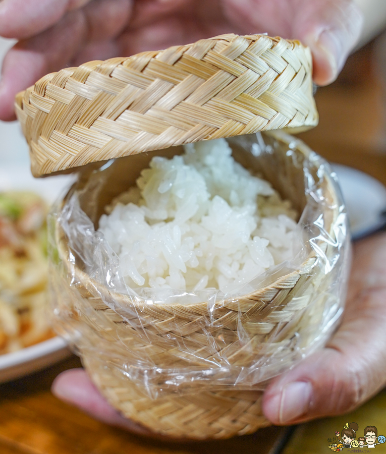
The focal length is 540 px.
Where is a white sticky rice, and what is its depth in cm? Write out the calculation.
Position in the image: (199, 223)
Endpoints: (99, 229), (296, 216)
Size in the image = sqrt((296 - 99)^2 + (229 - 216)^2) = 197 px
Physical size: about 7.8 cm
Distance = focal length * physical size / size in the image = 540 * 7.8 / 197 = 21.4 cm
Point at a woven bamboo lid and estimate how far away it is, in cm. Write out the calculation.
Position in the image: (167, 101)
Endpoints: (21, 125), (310, 72)
Size in the image = sqrt((310 - 21)^2 + (125 - 72)^2) = 294 px
Physical size: about 9.7 cm
Distance = focal length * physical size / size in the image = 540 * 9.7 / 294 = 17.8 cm
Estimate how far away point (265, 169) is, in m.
0.26
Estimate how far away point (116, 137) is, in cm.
17.9
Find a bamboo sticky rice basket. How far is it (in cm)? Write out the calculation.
Position in the image: (179, 334)
Endpoints: (170, 49), (209, 437)
Size in the image = sqrt((209 - 170)^2 + (437 - 49)^2) = 390 px
Physical size: about 13.7 cm
Distance = focal length * physical size / size in the image = 540 * 13.7 / 390 = 19.0 cm
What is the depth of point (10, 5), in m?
0.24
